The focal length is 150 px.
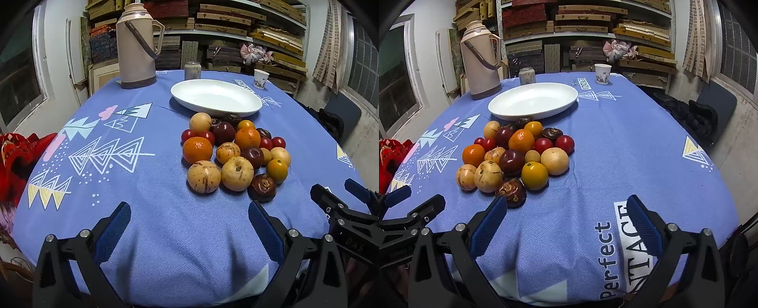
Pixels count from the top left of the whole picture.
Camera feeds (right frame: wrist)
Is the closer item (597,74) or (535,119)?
(535,119)

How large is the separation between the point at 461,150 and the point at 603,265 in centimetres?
34.2

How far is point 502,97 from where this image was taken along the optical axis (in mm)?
412

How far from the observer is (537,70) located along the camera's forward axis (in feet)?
4.413

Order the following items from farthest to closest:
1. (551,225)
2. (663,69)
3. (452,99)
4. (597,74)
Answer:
1. (452,99)
2. (663,69)
3. (597,74)
4. (551,225)

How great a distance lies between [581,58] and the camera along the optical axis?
123.9 centimetres

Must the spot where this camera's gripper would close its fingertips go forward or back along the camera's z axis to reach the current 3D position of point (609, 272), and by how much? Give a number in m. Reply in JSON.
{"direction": "back", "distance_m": 0.023}

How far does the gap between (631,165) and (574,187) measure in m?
0.101

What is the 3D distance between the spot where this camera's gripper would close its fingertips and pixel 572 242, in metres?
0.058

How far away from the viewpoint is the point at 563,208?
17.4cm

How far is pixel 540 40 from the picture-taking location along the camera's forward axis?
1115 mm

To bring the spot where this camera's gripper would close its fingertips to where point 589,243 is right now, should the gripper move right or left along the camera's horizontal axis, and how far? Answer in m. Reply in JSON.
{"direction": "right", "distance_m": 0.025}

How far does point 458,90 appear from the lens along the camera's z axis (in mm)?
1270

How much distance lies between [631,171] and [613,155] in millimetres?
44

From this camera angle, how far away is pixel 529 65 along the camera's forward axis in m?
1.297

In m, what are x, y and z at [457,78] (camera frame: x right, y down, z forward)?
(-1.295, -0.919, 1.190)

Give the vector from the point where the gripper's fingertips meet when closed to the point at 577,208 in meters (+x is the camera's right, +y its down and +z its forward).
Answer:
(0.013, 0.028, 0.043)

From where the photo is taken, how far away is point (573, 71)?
133.3 centimetres

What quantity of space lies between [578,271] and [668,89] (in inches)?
78.66

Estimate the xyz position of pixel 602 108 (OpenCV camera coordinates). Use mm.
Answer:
(99, -129, 374)

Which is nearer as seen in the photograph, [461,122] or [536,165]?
[536,165]

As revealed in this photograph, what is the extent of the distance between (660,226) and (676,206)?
14.2cm

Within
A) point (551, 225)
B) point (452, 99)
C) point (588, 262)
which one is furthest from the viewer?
point (452, 99)

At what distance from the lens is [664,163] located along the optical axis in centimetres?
21.9

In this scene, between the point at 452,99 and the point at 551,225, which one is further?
the point at 452,99

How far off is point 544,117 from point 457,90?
1.734m

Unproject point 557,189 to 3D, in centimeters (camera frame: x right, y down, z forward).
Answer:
(-1.2, 4.6, 19.6)
